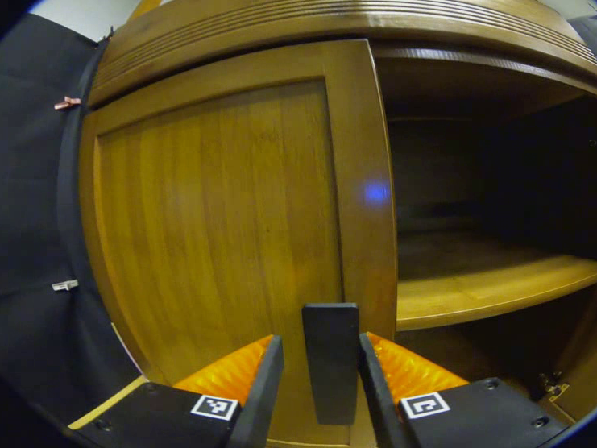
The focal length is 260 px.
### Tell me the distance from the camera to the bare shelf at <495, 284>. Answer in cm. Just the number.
17.8

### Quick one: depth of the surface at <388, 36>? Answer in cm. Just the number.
12.5

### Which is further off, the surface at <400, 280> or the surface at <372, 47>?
surface at <400, 280>

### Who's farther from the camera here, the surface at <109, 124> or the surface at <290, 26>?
surface at <109, 124>

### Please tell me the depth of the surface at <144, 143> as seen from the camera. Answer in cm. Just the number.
16.9

